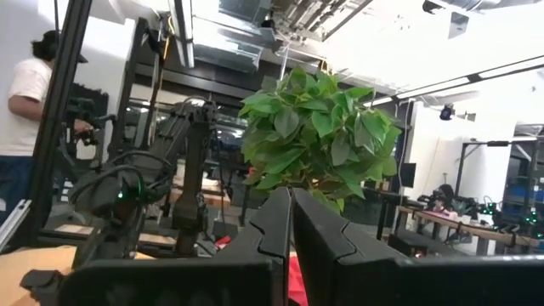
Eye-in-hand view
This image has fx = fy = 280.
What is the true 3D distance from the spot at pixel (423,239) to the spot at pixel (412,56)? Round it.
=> distance from the spot at pixel (423,239) to the spot at pixel (412,56) is roughly 2.5 metres
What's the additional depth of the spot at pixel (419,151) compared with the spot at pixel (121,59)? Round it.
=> Relative to the spot at pixel (121,59), the spot at pixel (419,151) is further back by 1.1 metres.
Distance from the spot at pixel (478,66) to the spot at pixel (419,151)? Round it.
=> The 3D distance between the spot at pixel (419,151) and the spot at pixel (478,66) comes to 1.6 metres.
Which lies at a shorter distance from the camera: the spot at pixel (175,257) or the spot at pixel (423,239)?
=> Of the spot at pixel (423,239) and the spot at pixel (175,257), the one nearer the lens is the spot at pixel (175,257).
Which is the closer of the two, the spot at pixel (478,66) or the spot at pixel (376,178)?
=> Depth-wise, of the spot at pixel (478,66) and the spot at pixel (376,178), the nearer is the spot at pixel (376,178).
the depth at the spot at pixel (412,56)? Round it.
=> The camera is separated from the spot at pixel (412,56) by 3.9 metres.
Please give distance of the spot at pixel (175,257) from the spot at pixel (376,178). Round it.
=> The actual distance between the spot at pixel (175,257) and the spot at pixel (376,178) is close to 0.6 metres.
